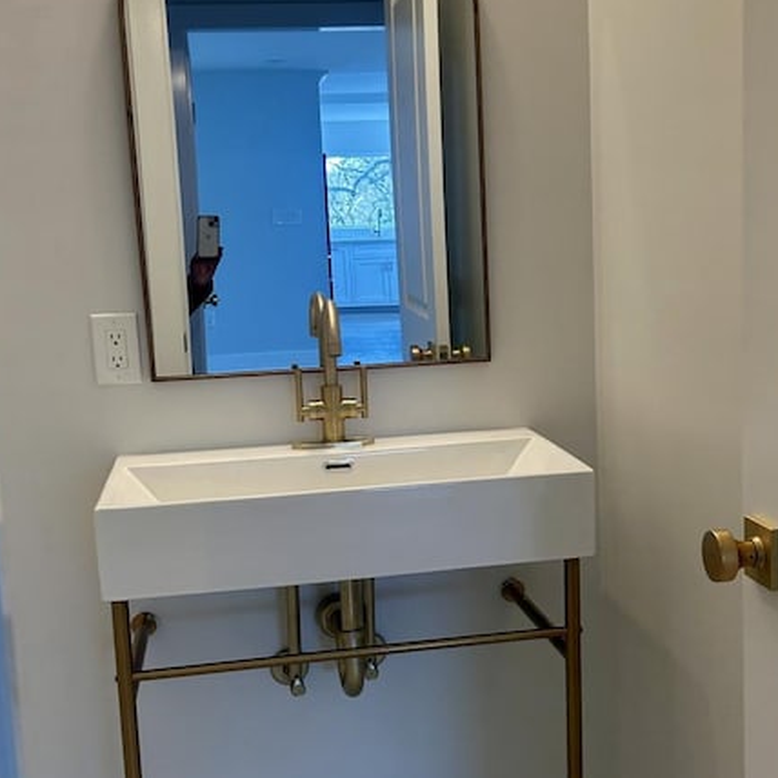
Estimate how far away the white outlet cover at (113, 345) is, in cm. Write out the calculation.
Opposite edges: (112, 312), (119, 386)
Actual span ≈ 12.5 cm
Span in the image = sqrt((119 - 112)^2 + (386 - 312)^2) = 74 px
Focal length ≈ 1100 px
Depth = focal length * actual span / span in the image = 1100 * 12.5 / 74 = 185.8 cm
